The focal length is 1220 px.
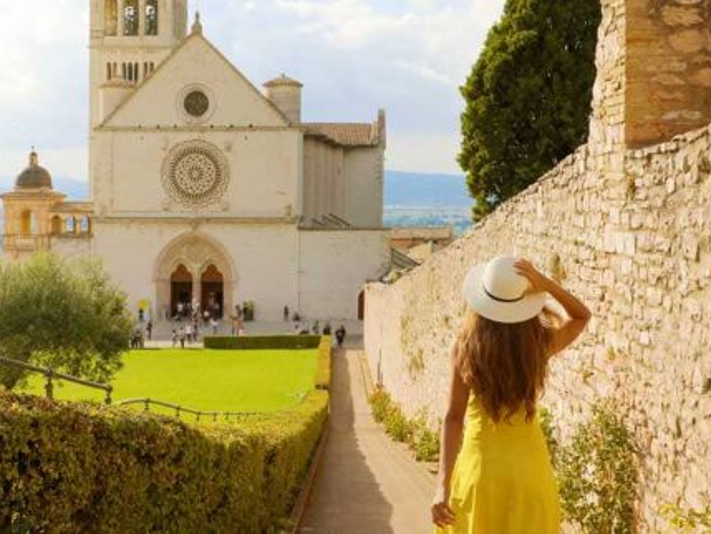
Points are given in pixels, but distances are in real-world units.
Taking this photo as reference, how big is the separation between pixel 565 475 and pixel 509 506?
3.61 m

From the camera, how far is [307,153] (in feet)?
190

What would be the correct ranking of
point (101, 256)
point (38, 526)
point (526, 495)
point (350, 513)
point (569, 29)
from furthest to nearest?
point (101, 256) > point (569, 29) > point (350, 513) > point (38, 526) > point (526, 495)

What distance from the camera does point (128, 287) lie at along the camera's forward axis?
5451 cm

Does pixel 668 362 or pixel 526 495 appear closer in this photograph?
pixel 526 495

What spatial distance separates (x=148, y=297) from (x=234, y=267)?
416cm

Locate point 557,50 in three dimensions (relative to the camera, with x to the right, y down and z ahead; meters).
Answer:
(3.92, -4.20, 23.83)

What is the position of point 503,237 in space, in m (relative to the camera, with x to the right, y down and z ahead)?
(1.54, -0.30, 12.84)

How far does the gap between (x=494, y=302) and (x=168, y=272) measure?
5161cm

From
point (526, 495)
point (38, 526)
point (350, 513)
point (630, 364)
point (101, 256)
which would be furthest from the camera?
point (101, 256)

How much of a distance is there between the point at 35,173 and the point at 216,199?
1029cm

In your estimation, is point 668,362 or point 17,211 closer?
point 668,362

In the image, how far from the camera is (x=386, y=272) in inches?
2116

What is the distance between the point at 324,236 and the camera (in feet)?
180

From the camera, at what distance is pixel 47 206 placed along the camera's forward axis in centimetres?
5782

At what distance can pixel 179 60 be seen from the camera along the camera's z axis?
53.7 metres

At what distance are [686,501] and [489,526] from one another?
2.08 metres

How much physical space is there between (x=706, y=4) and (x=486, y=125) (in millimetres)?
17090

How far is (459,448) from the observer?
4.87m

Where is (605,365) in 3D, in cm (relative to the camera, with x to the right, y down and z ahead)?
(165, 65, 811)

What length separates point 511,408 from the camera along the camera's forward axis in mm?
4604

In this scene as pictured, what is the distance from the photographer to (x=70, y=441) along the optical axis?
6.11m

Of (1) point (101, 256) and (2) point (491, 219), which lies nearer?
(2) point (491, 219)
